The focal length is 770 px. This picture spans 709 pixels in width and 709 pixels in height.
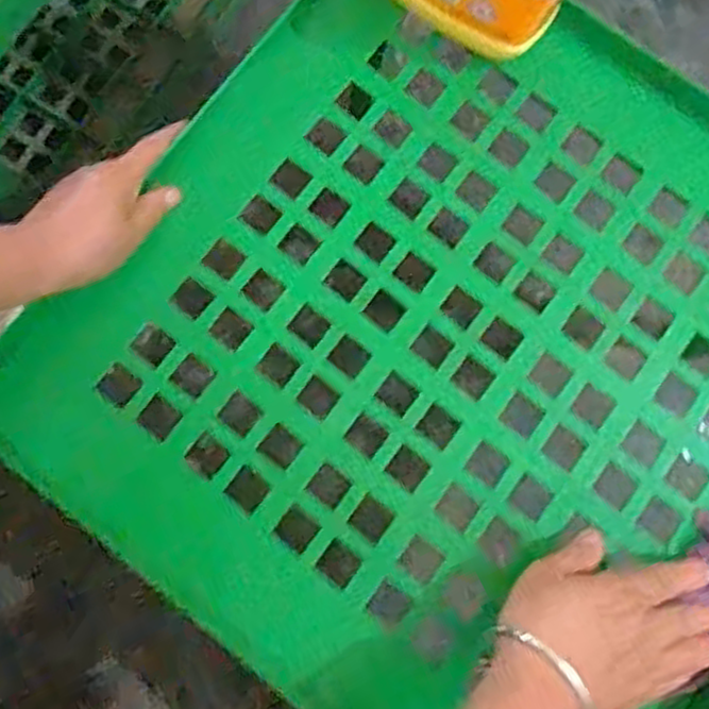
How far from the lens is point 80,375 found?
514mm

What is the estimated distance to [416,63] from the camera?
1.805 ft

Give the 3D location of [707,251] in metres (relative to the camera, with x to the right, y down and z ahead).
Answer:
(0.251, -0.077, 0.560)

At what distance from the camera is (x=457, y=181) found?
1.824 ft

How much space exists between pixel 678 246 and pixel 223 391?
1.112ft

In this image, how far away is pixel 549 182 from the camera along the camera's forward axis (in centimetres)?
56.0

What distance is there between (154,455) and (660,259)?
1.245 ft

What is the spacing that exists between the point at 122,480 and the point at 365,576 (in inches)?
6.69

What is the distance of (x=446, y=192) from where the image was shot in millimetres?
555

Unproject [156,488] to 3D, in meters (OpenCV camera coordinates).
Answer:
(-0.132, 0.086, 0.518)

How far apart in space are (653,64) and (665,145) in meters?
0.064

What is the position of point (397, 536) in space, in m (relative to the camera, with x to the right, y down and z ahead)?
(0.026, 0.115, 0.523)

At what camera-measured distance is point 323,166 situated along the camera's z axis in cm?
54.3

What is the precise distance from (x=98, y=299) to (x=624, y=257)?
1.217 feet

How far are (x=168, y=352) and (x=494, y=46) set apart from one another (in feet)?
1.010

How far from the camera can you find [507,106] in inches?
21.89

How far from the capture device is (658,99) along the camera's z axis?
1.857ft

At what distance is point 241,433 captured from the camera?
52.3 cm
